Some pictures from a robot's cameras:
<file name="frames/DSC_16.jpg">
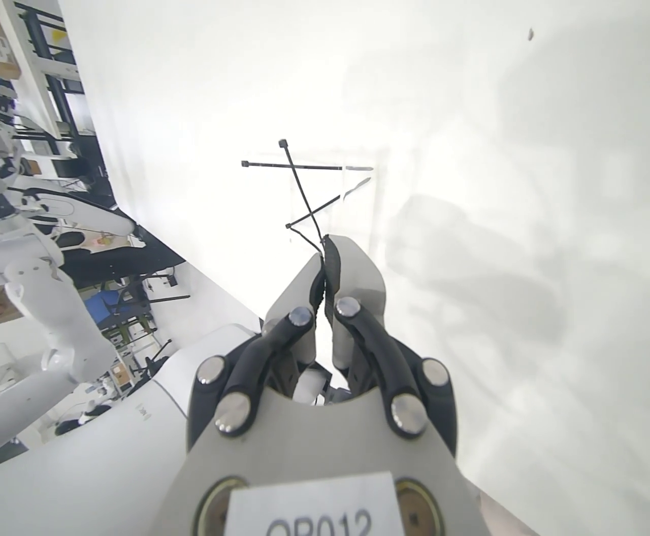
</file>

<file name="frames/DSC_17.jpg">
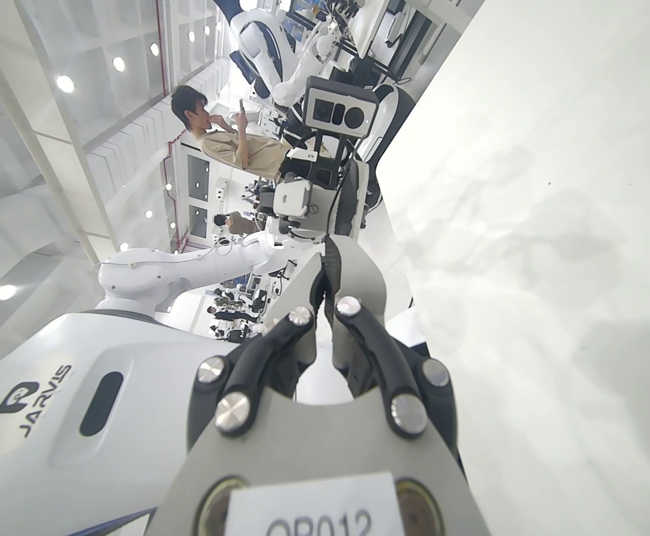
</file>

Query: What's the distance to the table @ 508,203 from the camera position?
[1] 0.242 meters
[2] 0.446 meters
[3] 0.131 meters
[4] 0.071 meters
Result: [1] 0.242 meters
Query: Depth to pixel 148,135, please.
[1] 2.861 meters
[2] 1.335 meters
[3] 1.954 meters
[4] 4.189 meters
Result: [4] 4.189 meters
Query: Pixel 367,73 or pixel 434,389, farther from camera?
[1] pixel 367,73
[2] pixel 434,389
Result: [1] pixel 367,73
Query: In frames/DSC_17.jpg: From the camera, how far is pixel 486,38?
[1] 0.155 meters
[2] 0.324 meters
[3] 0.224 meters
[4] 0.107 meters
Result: [2] 0.324 meters
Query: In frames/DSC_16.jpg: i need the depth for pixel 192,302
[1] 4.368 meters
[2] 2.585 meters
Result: [2] 2.585 meters
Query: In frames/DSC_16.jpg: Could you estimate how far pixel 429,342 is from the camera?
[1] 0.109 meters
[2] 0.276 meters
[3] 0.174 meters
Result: [3] 0.174 meters
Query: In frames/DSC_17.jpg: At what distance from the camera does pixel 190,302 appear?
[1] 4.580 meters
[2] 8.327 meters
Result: [1] 4.580 meters
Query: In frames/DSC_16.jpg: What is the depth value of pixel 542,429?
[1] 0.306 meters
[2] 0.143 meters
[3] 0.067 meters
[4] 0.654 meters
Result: [2] 0.143 meters
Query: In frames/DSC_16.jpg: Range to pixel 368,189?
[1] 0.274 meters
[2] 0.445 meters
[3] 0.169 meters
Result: [3] 0.169 meters
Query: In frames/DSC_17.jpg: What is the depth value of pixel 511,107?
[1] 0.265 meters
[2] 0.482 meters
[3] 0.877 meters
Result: [1] 0.265 meters
